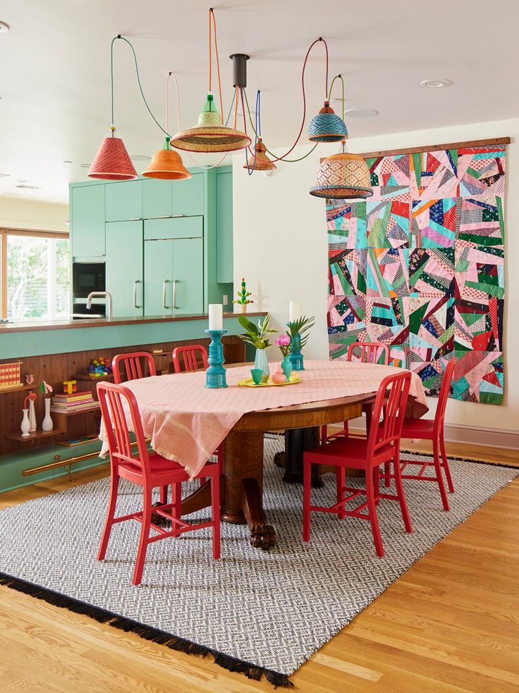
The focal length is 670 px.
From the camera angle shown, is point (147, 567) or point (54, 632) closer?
point (54, 632)

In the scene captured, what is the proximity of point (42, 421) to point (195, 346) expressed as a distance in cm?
113

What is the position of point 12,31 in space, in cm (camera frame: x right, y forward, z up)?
(-121, 327, 155)

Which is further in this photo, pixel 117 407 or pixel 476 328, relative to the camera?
pixel 476 328

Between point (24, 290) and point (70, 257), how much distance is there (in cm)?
178

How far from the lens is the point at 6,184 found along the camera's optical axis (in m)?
8.12

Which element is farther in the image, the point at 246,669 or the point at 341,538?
the point at 341,538

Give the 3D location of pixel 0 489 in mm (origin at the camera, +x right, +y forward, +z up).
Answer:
(-1540, 3965, -852)

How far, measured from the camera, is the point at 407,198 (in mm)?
5375

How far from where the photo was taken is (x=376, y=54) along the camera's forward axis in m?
3.62

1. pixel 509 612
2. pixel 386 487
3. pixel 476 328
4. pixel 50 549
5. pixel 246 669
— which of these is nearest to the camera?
pixel 246 669

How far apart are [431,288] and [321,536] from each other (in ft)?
9.00

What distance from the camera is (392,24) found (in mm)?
3236

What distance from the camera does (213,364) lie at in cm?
332

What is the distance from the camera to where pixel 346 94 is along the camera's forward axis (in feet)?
14.3

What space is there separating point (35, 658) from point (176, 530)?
0.77 m

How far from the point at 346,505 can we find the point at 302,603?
1263mm

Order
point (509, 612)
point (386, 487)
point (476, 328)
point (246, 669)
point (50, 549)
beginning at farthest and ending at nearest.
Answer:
1. point (476, 328)
2. point (386, 487)
3. point (50, 549)
4. point (509, 612)
5. point (246, 669)

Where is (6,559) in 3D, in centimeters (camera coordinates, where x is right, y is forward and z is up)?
(-112, 296, -95)

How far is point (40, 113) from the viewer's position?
4871 mm

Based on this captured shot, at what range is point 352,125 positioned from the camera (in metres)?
5.17

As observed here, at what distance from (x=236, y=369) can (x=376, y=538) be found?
1435 millimetres

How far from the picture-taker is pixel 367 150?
18.4ft
